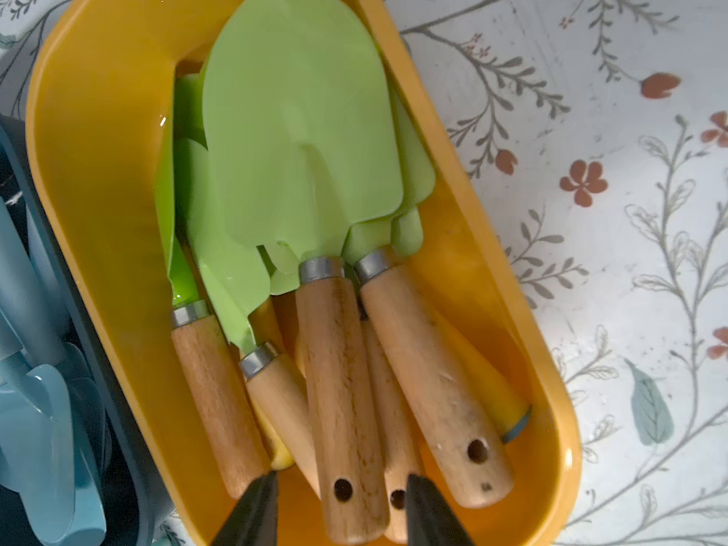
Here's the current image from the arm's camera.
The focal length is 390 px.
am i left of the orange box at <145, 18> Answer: no
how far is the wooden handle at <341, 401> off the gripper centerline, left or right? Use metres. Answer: 0.002 m to the left
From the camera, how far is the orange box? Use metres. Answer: 0.168 m
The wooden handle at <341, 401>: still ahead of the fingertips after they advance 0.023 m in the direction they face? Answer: yes
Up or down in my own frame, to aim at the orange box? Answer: up
